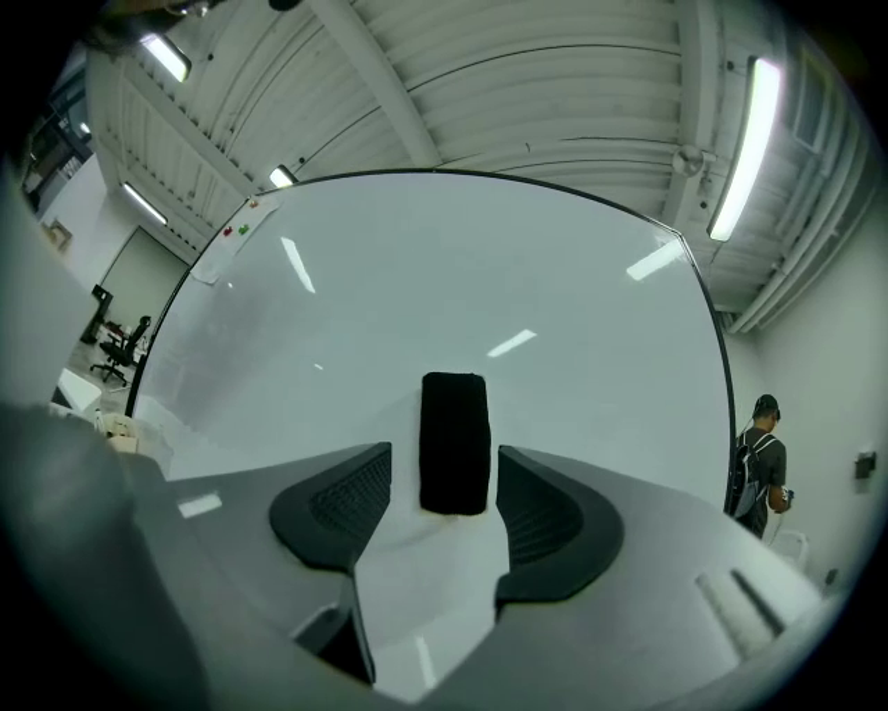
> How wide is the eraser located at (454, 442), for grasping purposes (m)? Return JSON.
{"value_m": 0.056}
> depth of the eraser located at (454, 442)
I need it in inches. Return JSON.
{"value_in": 6.2}
